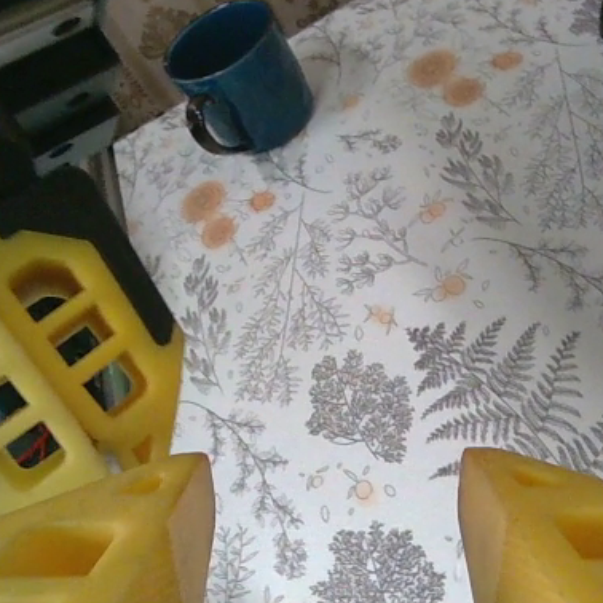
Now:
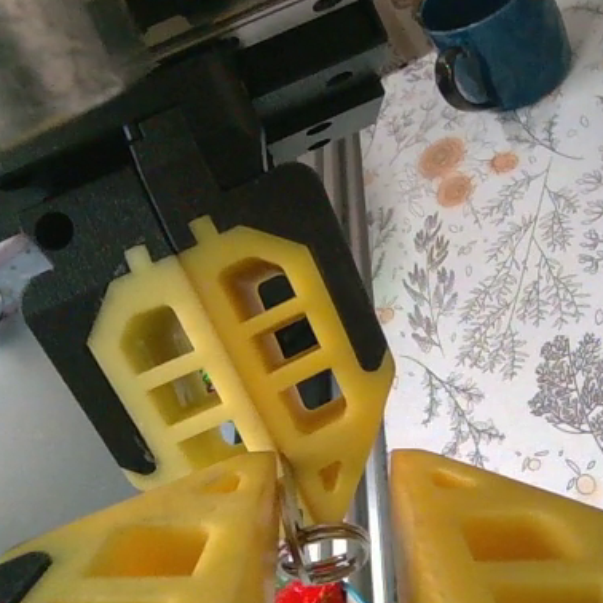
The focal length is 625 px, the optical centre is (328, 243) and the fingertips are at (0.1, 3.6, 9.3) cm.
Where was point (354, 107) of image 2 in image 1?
[93, 127]
